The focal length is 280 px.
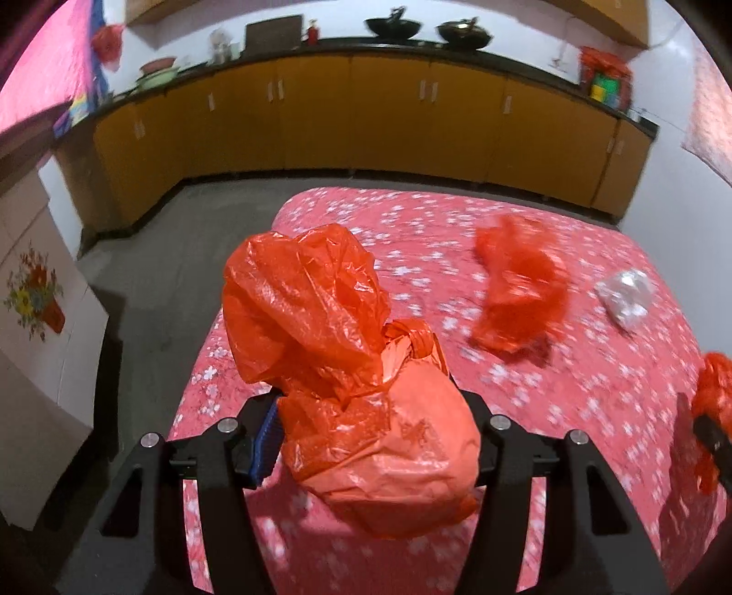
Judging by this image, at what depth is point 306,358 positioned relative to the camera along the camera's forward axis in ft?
0.265

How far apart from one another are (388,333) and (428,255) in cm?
15.9

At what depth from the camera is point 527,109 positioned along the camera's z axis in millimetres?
1017

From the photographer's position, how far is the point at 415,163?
4.474 feet

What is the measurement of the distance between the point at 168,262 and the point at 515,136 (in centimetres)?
180.0

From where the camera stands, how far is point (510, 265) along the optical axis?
156 mm

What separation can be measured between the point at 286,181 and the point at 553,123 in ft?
5.051

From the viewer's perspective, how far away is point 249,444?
6.7 cm

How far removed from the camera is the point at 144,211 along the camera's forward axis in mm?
1204

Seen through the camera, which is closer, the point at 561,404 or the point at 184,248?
the point at 561,404

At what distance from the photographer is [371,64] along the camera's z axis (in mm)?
989

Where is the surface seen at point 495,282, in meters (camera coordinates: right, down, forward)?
(0.081, -0.009, 0.165)

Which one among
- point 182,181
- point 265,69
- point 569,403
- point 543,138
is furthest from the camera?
point 182,181

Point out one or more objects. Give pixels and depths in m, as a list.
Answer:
- loose crumpled red bag (522, 289): 0.148 m
- red flowered tablecloth (412, 215): 0.284 m
- knotted orange-red plastic bag (348, 366): 0.077 m

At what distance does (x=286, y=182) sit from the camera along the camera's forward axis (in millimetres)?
1473

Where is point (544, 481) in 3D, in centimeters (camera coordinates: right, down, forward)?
(10.0, 10.3, 10.9)

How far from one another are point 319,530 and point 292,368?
0.091 meters
